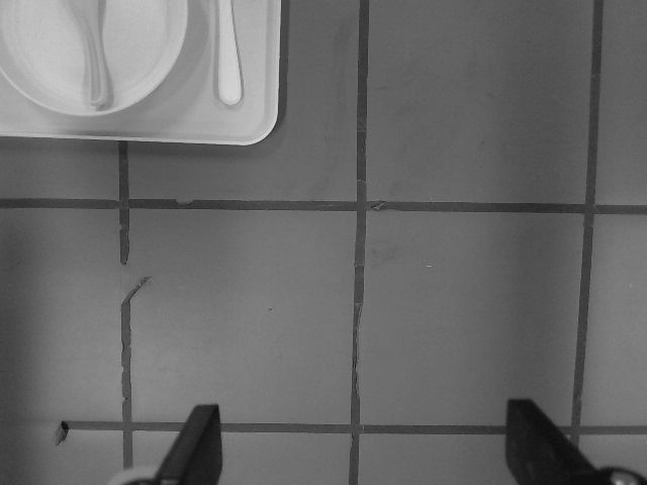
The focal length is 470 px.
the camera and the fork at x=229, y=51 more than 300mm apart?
Yes

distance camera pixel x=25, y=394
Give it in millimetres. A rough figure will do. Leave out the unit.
505

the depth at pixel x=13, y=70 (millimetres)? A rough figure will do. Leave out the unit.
473

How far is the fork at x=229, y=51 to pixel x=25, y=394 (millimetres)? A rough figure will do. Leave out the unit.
425

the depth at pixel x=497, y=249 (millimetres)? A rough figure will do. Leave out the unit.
494

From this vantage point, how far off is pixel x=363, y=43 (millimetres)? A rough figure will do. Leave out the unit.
476

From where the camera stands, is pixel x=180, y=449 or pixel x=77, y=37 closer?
pixel x=180, y=449

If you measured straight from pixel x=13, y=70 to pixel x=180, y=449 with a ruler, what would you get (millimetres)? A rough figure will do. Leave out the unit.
506

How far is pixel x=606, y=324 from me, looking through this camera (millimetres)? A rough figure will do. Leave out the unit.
500

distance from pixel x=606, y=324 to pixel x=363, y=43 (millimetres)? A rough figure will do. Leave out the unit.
391

